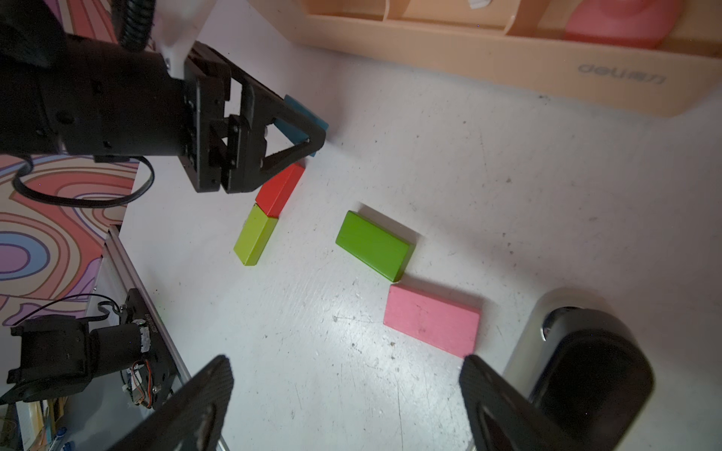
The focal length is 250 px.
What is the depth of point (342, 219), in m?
0.233
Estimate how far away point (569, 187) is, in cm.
15.0
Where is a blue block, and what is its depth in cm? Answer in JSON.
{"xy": [297, 136], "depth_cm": 21.4}
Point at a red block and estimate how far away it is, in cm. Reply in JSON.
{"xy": [276, 190], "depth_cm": 26.3}
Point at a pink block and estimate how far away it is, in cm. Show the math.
Pixel: (440, 321)
Opposite edges: (424, 342), (438, 297)
Span in the image = √((438 - 424)² + (342 - 297)²) = 47 px
Real span ≈ 3.0 cm
Depth = focal length × real span / span in the image = 250 × 3.0 / 47 = 16.0 cm
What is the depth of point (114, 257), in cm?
50.5
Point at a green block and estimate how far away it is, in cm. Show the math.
Pixel: (369, 243)
Opposite edges: (340, 228), (405, 265)
Span in the image = √((405 - 340)² + (265 - 228)²) = 75 px
Real span ≈ 6.1 cm
Depth = focal length × real span / span in the image = 250 × 6.1 / 75 = 20.3 cm
